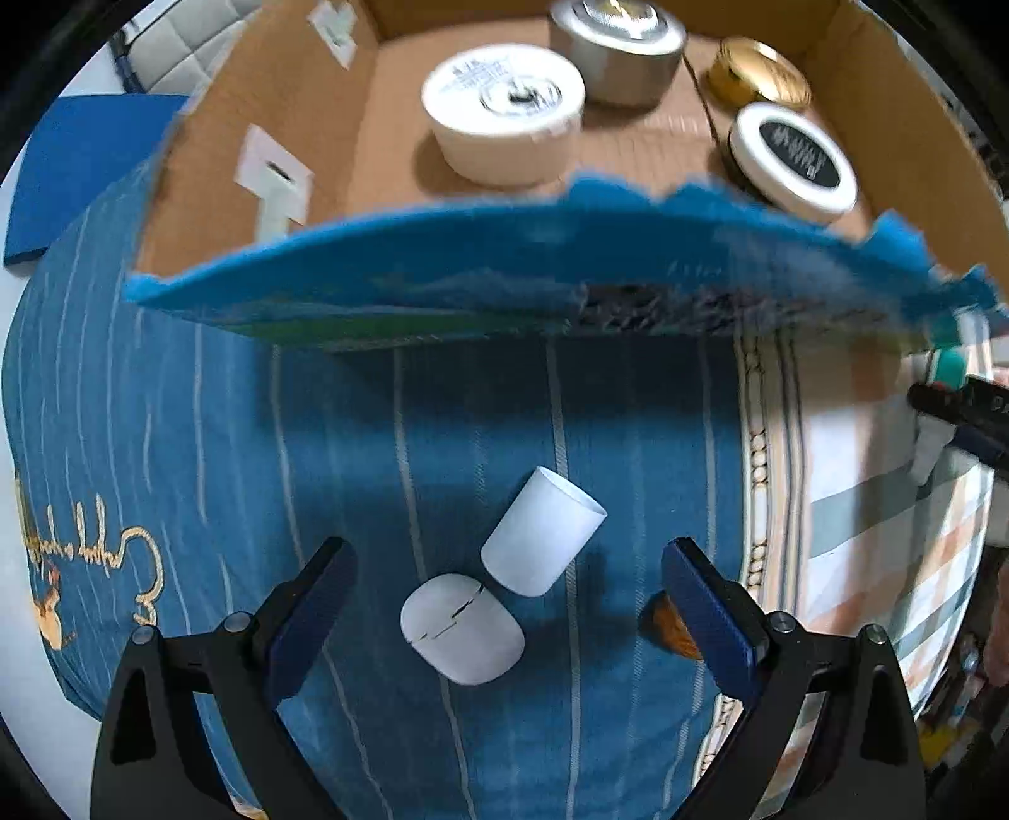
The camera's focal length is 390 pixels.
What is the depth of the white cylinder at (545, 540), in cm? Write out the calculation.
Actual size ≈ 3.3 cm
Endpoints: (505, 512), (573, 560)
Size in the image = √((573 − 505)² + (560 − 512)²) = 83 px
Distance = focal length × actual size / size in the image = 390 × 3.3 / 83 = 15.5 cm
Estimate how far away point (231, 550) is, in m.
0.195
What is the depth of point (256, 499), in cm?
19.2
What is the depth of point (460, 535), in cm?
17.8
